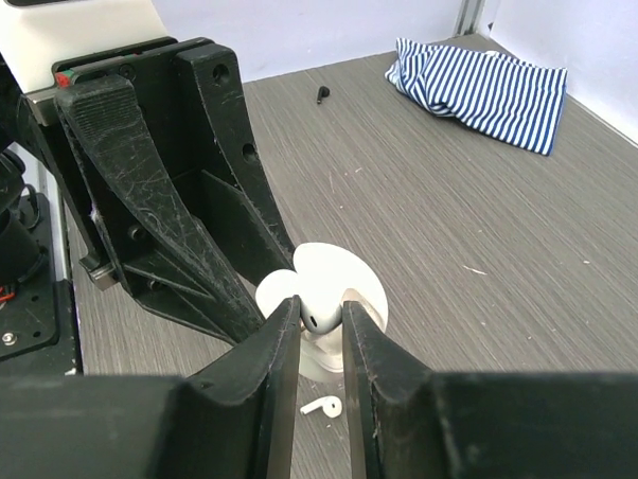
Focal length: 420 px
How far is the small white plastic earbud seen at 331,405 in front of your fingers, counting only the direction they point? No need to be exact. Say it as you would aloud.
four centimetres
